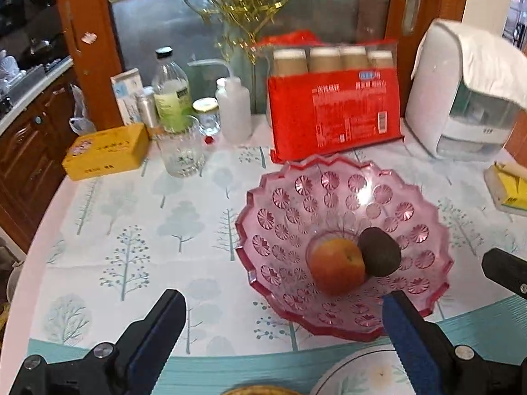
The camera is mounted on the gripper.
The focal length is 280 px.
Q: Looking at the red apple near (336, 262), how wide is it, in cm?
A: 6.6cm
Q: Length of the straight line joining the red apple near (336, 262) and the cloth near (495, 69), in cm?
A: 47.6cm
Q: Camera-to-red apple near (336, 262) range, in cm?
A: 31.2cm
